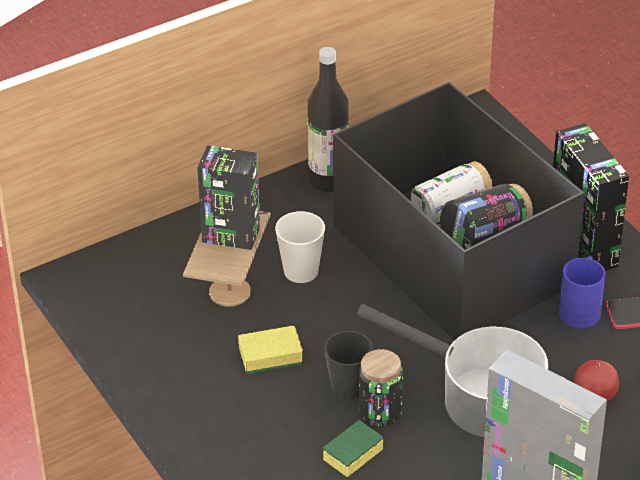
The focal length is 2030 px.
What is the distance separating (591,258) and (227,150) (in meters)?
0.668

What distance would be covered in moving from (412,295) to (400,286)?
1.42 inches

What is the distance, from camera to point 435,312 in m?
3.556

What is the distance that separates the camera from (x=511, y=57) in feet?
18.550

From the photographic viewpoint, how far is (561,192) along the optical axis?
139.48 inches

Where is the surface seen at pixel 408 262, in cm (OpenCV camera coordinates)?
(15.5, 3.9, 356.7)

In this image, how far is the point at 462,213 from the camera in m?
3.483

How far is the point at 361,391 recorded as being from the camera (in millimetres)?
3356

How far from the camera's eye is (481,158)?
12.225ft

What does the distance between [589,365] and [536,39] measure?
2.447 meters

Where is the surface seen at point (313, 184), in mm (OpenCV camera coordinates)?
(-12, -105, 3839)

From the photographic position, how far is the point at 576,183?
3596 millimetres

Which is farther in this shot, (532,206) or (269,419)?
(532,206)

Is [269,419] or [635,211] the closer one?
[269,419]

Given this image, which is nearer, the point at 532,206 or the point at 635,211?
the point at 532,206

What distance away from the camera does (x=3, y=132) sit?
3.461 m

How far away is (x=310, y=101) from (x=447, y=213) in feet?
1.238
